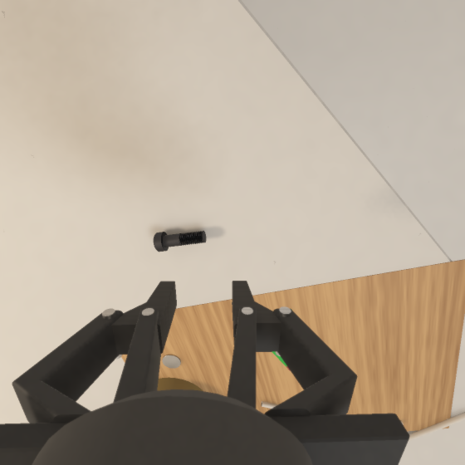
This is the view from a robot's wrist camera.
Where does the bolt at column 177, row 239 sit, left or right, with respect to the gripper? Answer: left
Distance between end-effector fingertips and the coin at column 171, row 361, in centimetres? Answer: 23.5 centimetres
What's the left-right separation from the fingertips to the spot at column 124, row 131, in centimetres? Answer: left 7.2 centimetres
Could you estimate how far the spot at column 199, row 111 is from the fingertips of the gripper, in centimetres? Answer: 14.4 centimetres
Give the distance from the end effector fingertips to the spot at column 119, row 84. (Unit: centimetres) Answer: 17.5 centimetres
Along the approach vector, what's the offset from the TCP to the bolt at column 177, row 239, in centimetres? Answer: 10.2 centimetres
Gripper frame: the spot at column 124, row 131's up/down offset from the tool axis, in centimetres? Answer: up 8.1 centimetres
